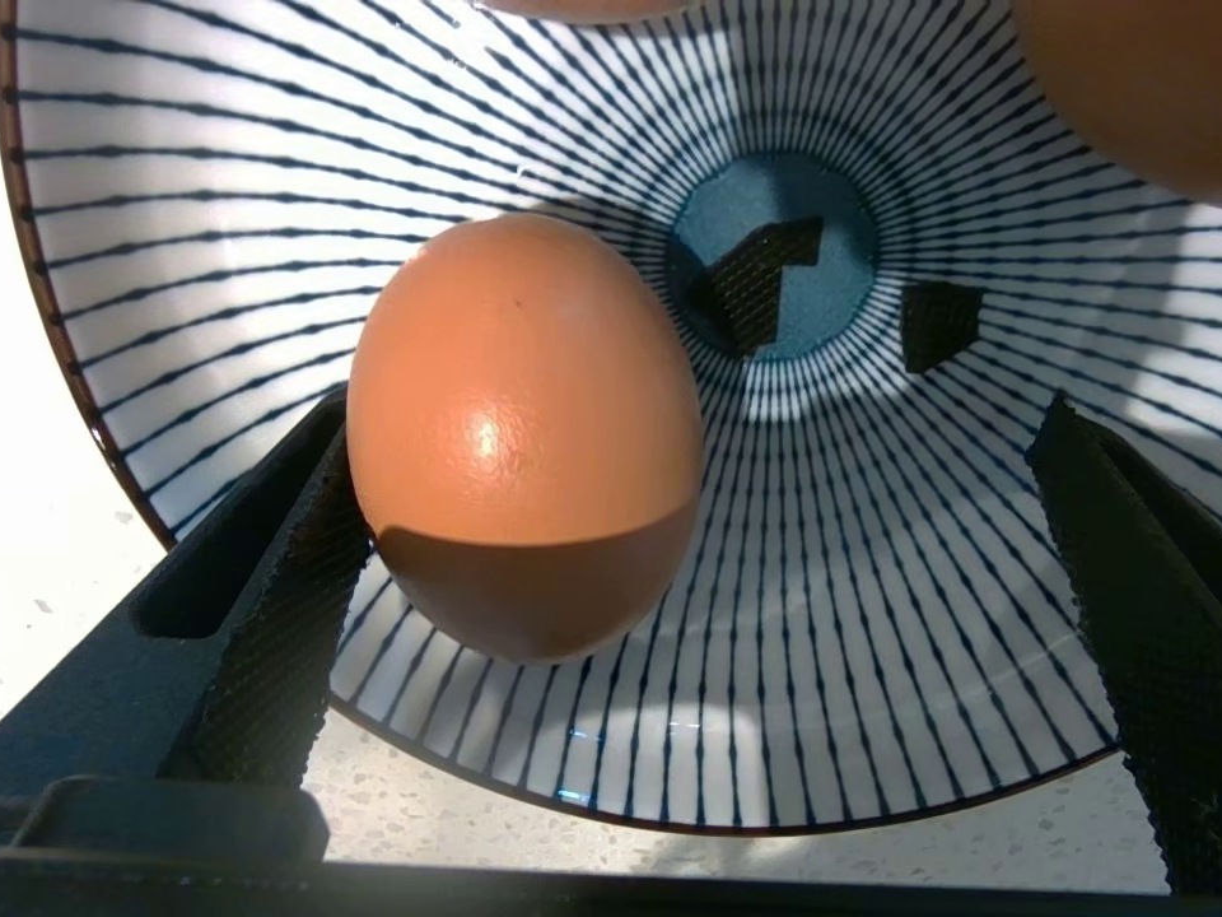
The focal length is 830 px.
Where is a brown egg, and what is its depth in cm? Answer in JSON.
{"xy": [522, 409], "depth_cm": 8.3}
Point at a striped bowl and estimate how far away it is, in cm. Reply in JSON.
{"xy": [251, 142], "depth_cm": 10.3}
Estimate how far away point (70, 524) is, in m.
0.147
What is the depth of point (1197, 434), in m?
0.124
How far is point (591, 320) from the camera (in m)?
0.087
